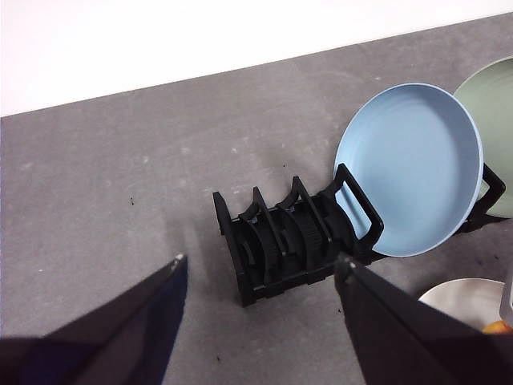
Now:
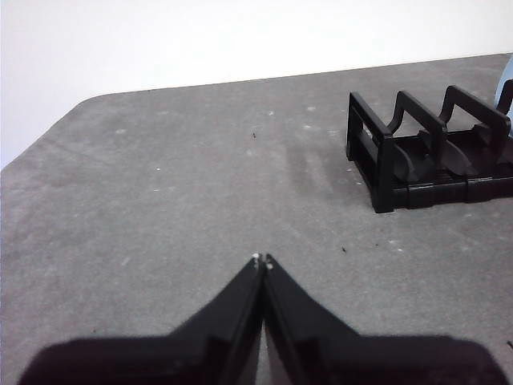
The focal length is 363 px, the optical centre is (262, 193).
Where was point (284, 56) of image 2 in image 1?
[149, 65]
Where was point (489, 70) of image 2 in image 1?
[344, 75]
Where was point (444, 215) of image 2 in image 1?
[292, 301]
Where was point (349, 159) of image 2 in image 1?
[222, 233]
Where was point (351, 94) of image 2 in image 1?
[214, 193]
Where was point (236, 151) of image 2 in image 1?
[116, 230]
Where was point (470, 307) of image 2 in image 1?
out of view
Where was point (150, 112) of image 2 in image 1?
[11, 165]
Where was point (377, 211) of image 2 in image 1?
[243, 304]
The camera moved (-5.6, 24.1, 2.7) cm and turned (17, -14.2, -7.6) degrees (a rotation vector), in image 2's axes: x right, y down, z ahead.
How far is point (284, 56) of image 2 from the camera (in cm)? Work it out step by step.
Match in image 1: (149, 65)
Lens distortion: small
Without the rotation = (149, 65) rotated by (-17, 14.2, 7.6) degrees = (256, 174)
Parallax in y = 174 - 56 = 118 px
Pixels from centre = 174 - 193 = -19 px
Depth = (focal length * move down - pixels from centre * move ahead) / parallax = (363 * 24.1 - (-19) * 2.7) / 118 = (8748.3 - (-51.3)) / 118 = 8799.6 / 118 = 74.6 cm
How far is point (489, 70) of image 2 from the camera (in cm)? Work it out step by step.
Match in image 1: (344, 75)
Lens distortion: small
Without the rotation = (344, 75) rotated by (-17, 14.2, 7.6) degrees = (449, 200)
Parallax in y = 200 - 70 = 130 px
Pixels from centre = 200 - 193 = 7 px
Depth = (focal length * move down - pixels from centre * move ahead) / parallax = (363 * 24.1 - 7 * 2.7) / 130 = (8748.3 - 18.9) / 130 = 8729.4 / 130 = 67.1 cm
